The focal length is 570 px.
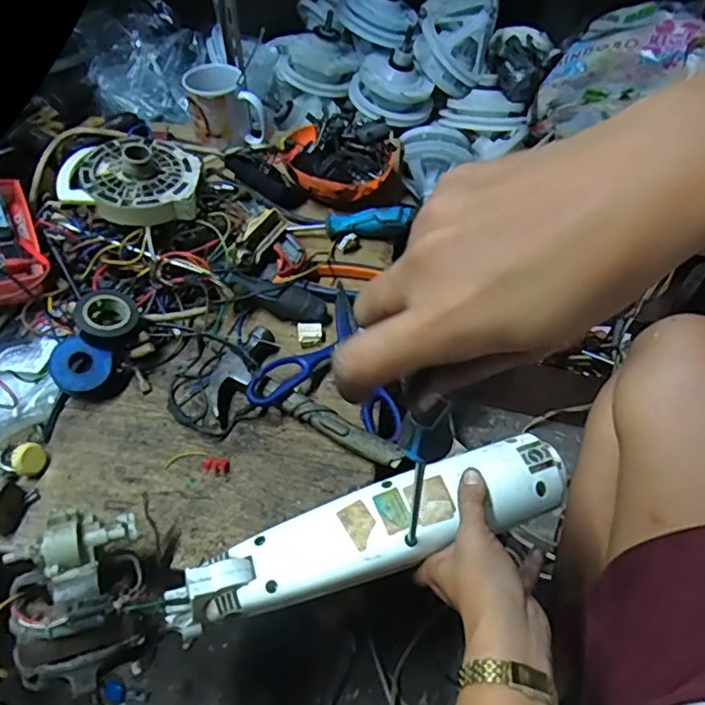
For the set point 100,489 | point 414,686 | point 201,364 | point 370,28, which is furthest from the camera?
point 370,28

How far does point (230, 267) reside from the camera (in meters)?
0.631

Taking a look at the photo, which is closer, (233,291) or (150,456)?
(150,456)

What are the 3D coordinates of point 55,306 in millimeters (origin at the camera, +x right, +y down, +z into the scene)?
(-308, -48, 587)

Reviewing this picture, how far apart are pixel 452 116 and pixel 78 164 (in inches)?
22.59

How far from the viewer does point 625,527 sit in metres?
0.511

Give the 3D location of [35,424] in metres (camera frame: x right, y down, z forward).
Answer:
(-0.299, 0.068, 0.534)

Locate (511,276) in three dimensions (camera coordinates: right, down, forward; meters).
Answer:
(0.053, -0.025, 0.188)

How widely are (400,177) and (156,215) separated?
0.488 metres

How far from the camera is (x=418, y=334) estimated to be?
196 mm

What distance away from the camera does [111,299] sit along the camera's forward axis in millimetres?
565

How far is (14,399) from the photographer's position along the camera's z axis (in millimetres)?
544

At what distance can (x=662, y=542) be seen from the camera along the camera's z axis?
18.32 inches

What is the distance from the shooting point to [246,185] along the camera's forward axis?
0.739 m

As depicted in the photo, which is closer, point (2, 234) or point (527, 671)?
point (527, 671)

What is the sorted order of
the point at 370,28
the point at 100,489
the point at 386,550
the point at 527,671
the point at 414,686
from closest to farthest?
the point at 527,671, the point at 386,550, the point at 100,489, the point at 414,686, the point at 370,28

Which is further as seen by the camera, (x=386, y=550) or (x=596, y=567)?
(x=596, y=567)

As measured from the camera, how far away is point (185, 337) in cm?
58.8

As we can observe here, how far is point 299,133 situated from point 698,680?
705 mm

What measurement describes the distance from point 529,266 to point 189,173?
0.523 metres

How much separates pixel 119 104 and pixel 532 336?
2.819 feet

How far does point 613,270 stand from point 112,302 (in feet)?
1.653

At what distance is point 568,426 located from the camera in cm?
90.9
